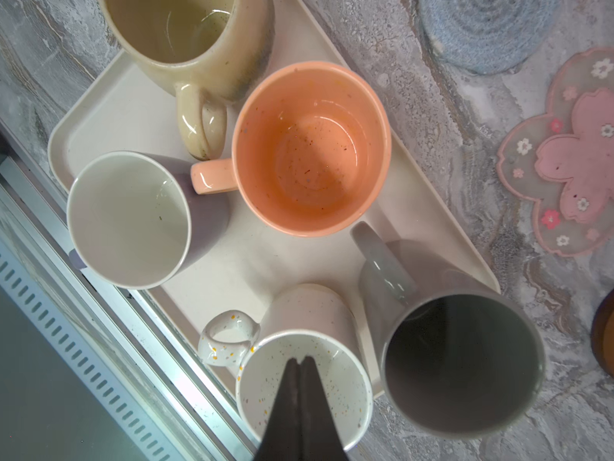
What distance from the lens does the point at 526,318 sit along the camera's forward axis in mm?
132

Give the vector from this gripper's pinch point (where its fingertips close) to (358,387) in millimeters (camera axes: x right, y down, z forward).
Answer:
(38, 49, 80)

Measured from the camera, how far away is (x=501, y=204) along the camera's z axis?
233 millimetres

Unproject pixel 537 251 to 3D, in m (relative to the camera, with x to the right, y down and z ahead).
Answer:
(0.207, 0.017, 0.238)

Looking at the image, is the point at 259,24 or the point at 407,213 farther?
the point at 407,213

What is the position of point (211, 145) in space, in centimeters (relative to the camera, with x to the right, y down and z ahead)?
(-6.8, -5.7, 18.1)

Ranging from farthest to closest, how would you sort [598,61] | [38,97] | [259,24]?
[38,97]
[598,61]
[259,24]

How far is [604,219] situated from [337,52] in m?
0.262

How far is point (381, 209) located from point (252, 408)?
0.180 m

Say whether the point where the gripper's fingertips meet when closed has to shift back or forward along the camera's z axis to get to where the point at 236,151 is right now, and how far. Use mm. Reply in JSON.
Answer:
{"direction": "forward", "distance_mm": 50}

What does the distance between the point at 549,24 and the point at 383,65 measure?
124mm

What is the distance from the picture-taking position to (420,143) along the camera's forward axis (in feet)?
0.753

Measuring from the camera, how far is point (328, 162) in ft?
0.740

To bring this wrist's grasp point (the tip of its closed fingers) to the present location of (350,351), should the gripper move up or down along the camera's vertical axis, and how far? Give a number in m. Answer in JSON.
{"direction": "down", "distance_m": 0.022}

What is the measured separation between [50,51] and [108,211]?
182 mm

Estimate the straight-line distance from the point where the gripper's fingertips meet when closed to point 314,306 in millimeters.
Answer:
96

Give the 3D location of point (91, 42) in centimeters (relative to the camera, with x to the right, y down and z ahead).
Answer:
(-20.3, -16.5, 23.4)

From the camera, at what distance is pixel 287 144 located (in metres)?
0.224

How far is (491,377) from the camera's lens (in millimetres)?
160

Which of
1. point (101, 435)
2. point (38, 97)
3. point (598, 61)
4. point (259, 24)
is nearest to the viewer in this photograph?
point (259, 24)

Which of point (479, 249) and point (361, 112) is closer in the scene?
point (361, 112)

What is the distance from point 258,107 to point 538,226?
0.254m

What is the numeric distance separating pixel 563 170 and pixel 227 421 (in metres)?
0.401

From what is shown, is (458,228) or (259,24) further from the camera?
(458,228)

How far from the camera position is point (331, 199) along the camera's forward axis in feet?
0.745

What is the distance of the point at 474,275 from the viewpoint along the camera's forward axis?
0.789 ft

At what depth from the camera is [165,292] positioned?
0.268m
